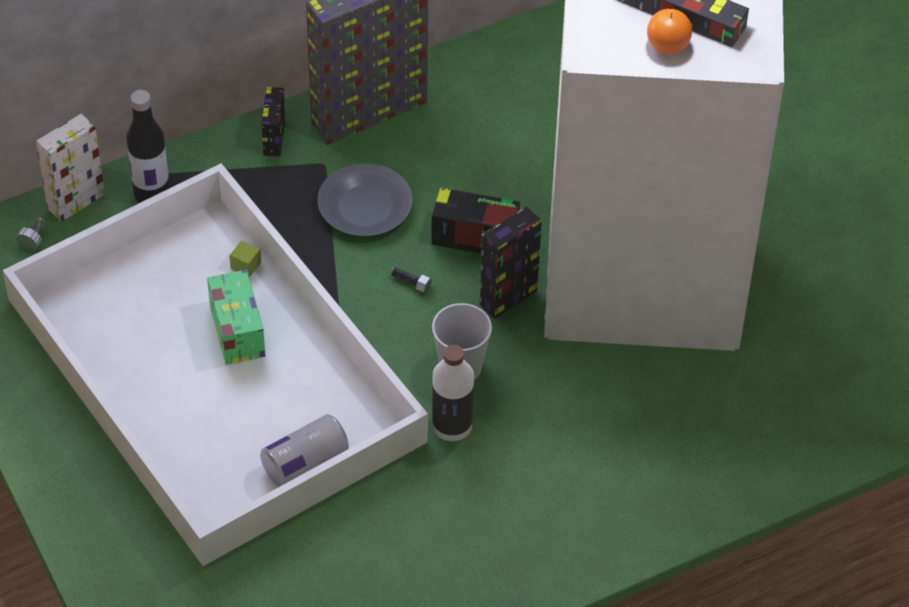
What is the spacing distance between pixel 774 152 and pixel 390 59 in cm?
66.2

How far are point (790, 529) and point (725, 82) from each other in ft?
5.284

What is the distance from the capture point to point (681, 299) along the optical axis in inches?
157.61

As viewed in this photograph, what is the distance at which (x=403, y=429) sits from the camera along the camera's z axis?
3909mm

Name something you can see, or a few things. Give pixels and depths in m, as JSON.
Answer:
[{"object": "bottle", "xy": [146, 150], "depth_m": 4.153}, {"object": "block", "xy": [245, 258], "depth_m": 4.146}]

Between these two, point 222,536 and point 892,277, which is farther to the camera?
point 892,277

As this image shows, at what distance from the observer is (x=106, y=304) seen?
4.131 m

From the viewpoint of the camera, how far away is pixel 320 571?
3.836 meters

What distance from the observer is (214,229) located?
4228mm

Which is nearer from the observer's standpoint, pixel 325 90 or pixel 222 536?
pixel 222 536

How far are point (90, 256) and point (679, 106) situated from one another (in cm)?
105.2

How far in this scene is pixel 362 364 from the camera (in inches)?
158.89

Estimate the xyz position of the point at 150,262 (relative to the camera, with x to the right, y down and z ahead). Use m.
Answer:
(-0.489, -0.066, 4.184)

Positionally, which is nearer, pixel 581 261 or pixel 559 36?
pixel 581 261

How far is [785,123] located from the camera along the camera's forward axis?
4394 millimetres

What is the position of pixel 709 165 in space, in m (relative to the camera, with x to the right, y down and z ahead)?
(0.369, -0.199, 3.753)

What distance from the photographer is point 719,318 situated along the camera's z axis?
4.034 meters

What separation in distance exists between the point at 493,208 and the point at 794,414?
0.585 metres
